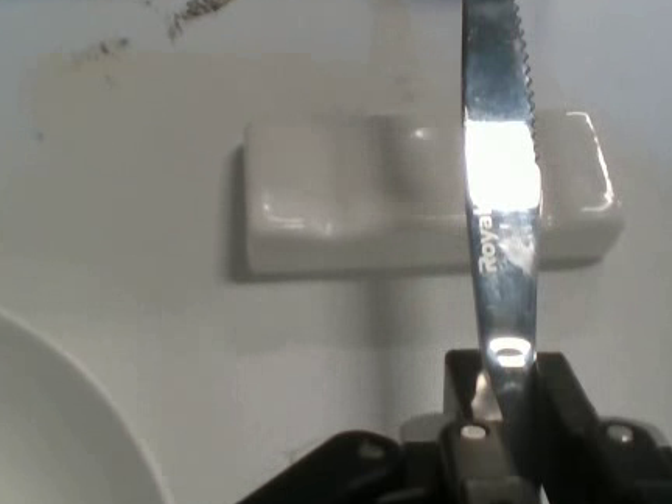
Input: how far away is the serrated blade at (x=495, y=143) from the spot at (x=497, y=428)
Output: Approx. 2.8 inches.
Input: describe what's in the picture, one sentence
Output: A black gripper holds a shiny metal table knife upright above a glossy white rectangular block on a pale surface, with part of a round white item at the lower left.
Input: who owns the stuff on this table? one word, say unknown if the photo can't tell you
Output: Unknown
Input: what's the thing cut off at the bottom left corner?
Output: Part of a round white dish or plate
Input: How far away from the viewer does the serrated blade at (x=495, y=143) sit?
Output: Approx. 7.5 inches.
